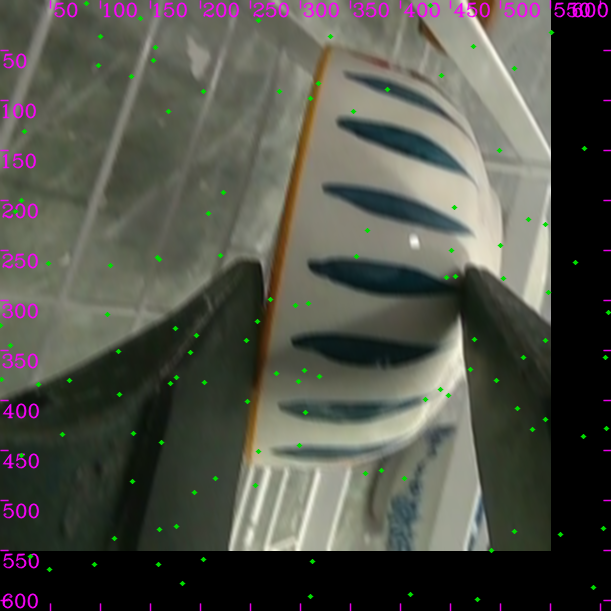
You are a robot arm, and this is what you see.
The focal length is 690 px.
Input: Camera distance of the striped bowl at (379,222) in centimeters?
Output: ~13.8 centimeters.
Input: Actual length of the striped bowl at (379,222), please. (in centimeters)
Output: ~9.2 centimeters.
